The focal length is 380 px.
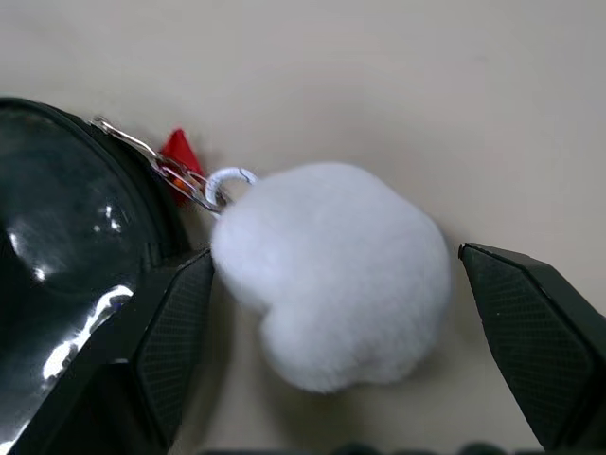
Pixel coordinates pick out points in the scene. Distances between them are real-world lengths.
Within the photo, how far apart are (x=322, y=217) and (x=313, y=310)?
2.1 cm

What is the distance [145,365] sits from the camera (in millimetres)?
61

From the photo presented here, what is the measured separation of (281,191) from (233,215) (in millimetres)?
13

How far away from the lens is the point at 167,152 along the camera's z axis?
4.65 inches

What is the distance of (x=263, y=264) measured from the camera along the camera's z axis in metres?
0.08

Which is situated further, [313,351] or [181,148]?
[181,148]

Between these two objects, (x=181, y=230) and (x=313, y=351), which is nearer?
(x=313, y=351)

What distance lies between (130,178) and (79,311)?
0.139 feet

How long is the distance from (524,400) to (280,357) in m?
0.05

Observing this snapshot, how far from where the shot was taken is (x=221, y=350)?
0.350 feet

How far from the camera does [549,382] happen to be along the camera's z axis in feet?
0.22

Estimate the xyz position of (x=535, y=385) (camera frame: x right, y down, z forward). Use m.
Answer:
(0.046, 0.030, 0.071)

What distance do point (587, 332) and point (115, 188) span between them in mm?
116

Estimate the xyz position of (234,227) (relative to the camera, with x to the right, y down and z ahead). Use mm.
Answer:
(-15, 0, 89)

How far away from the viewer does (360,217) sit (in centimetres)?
8.6

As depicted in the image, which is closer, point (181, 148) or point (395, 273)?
point (395, 273)

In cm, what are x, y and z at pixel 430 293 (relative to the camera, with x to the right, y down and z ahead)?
(3.0, 1.5, 8.4)

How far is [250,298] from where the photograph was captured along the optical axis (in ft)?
0.29

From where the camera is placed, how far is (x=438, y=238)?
0.09 m

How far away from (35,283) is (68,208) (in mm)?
26

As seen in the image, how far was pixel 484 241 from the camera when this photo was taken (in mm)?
108
